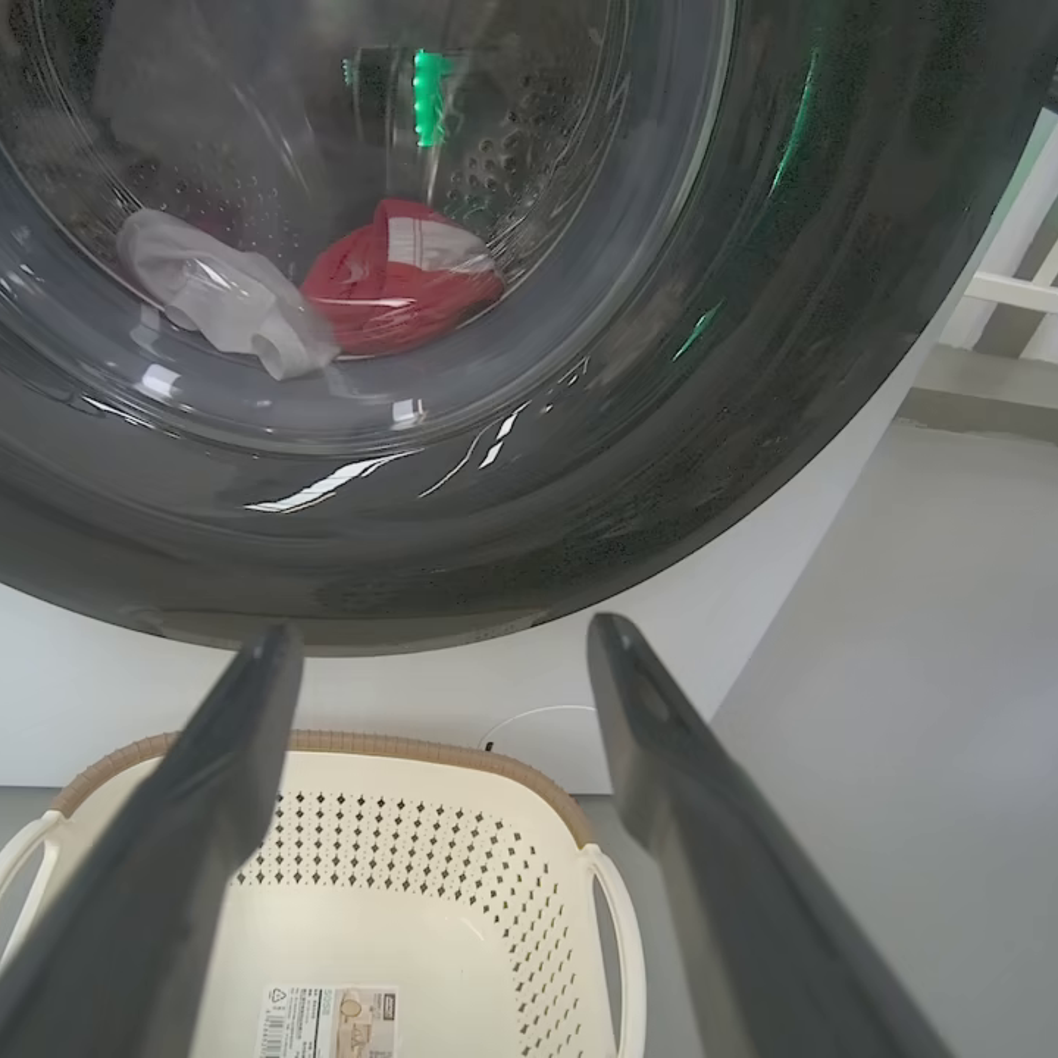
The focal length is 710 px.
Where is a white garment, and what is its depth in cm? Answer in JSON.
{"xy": [224, 296], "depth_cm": 32.5}
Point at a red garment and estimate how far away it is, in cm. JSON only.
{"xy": [400, 281], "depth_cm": 36.0}
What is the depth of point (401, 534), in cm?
33.4
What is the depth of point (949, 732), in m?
0.74
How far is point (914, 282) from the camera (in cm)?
25.4
